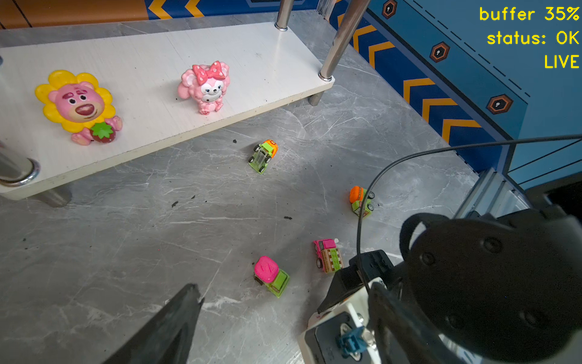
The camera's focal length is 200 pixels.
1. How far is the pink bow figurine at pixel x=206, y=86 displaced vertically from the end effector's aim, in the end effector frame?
69 millimetres up
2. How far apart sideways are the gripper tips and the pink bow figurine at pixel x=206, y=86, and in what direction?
94 millimetres to the left
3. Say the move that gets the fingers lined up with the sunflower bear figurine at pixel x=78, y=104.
201 millimetres to the left, then 58 millimetres up
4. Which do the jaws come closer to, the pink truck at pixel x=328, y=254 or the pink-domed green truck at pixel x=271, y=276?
the pink-domed green truck
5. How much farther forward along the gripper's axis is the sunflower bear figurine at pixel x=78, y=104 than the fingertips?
approx. 154 millimetres
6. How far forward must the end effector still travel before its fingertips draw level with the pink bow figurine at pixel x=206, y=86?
approx. 218 millimetres
